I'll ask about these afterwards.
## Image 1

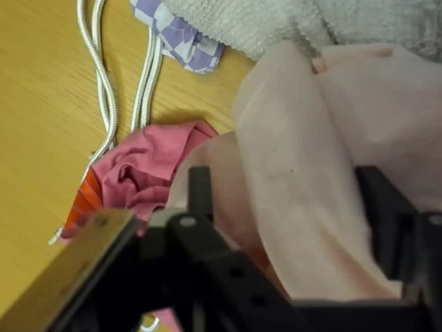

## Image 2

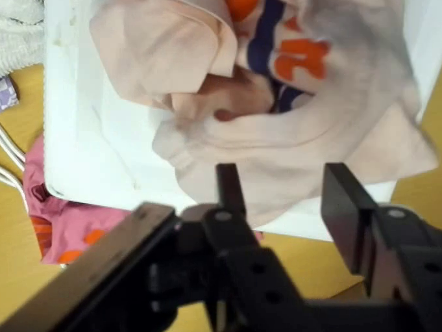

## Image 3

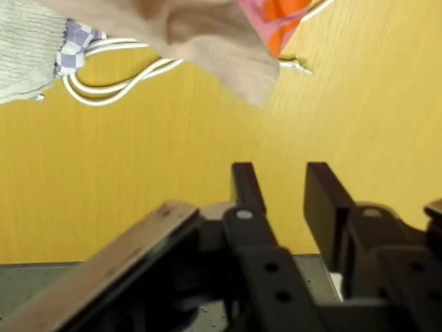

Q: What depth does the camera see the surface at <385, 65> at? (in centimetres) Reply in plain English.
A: 56.8 cm from the camera.
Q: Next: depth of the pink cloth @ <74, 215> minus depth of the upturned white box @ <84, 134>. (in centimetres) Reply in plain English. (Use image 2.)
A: My estimate is 13.5 cm.
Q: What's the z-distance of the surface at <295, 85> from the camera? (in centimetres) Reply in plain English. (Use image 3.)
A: Looks like 56.4 cm.
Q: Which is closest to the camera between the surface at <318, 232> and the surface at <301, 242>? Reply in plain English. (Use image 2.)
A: The surface at <318, 232>, it seems.
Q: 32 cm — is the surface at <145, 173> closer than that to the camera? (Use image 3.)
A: No
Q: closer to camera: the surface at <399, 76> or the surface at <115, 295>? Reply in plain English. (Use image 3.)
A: It looks like the surface at <115, 295> is nearer.
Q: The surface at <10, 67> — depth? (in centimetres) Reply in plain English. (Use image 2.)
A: I'd say 45.6 cm.
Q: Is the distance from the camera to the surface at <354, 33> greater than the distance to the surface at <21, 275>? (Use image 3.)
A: No
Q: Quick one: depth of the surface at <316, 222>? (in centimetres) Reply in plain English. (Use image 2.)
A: Looks like 36.3 cm.
